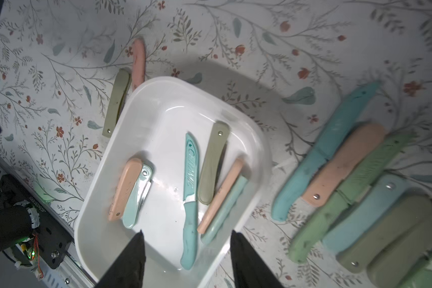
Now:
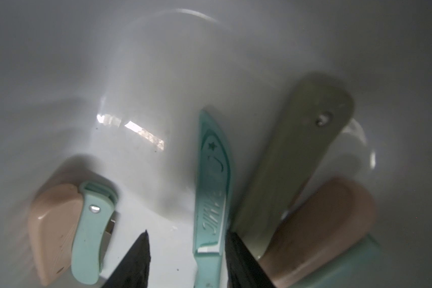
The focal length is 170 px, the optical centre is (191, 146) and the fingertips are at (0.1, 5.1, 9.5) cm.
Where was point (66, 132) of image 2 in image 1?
[141, 139]
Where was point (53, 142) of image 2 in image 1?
[136, 141]
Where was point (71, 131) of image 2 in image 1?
[143, 139]
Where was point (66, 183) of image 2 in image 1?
[138, 158]
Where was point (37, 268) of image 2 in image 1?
[113, 204]
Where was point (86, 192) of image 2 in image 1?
[144, 164]
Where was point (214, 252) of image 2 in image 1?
[192, 201]
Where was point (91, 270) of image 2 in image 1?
[131, 221]
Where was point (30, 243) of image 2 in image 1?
[118, 183]
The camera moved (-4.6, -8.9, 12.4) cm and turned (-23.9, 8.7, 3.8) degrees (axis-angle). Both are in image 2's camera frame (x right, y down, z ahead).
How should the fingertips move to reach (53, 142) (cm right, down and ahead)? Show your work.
In image 1: (136, 141)
Lens distortion: small
Without the rotation = (136, 141) rotated by (23.9, -8.7, -3.8) degrees = (95, 67)
Disparity in y = 67 - 142 = -75 px
Pixels from centre = 67 - 146 = -79 px
Depth = (focal length × move down - pixels from centre × move ahead) / disparity = (170 × (-8.9) - (-79) × 12.4) / (-75) = (-1513 - (-979.6)) / (-75) = -533.4 / (-75) = 7.1 cm
Right of the camera = (x - centre x) × depth / focal length = (53 - 191) × 7.1 / 170 = -5.8 cm
Down from the camera = (y - centre y) × depth / focal length = (142 - 146) × 7.1 / 170 = -0.2 cm
Offset = (right, down, depth) - fingertips = (-5.8, -0.2, 7.1) - (0.1, 5.1, 9.5) = (-5.9, -5.3, -2.4) cm
Between the fingers? no
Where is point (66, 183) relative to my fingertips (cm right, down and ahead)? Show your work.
In image 1: (138, 158)
Lens distortion: small
Without the rotation = (138, 158) rotated by (23.9, -8.7, -3.8) degrees = (102, 88)
Disparity in y = 88 - 183 = -95 px
Pixels from centre = 88 - 146 = -58 px
Depth = (focal length × move down - pixels from centre × move ahead) / disparity = (170 × (-8.9) - (-58) × 12.4) / (-95) = (-1513 - (-719.2)) / (-95) = -793.8 / (-95) = 8.4 cm
Right of the camera = (x - centre x) × depth / focal length = (66 - 191) × 8.4 / 170 = -6.2 cm
Down from the camera = (y - centre y) × depth / focal length = (183 - 146) × 8.4 / 170 = 1.8 cm
Offset = (right, down, depth) - fingertips = (-6.2, 1.8, 8.4) - (0.1, 5.1, 9.5) = (-6.3, -3.3, -1.1) cm
Between the fingers? no
